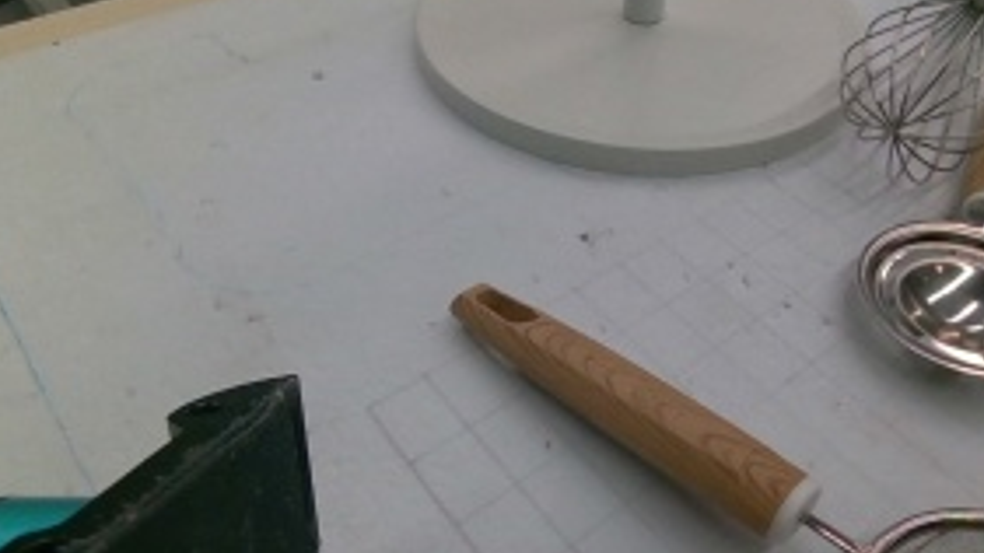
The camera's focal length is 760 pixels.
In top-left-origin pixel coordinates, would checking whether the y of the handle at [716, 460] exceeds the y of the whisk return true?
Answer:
Yes
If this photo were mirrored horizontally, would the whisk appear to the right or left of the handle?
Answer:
Left
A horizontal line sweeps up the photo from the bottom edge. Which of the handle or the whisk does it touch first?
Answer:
The handle
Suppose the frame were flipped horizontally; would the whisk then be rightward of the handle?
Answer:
No
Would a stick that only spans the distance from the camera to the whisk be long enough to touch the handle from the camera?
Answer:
Yes
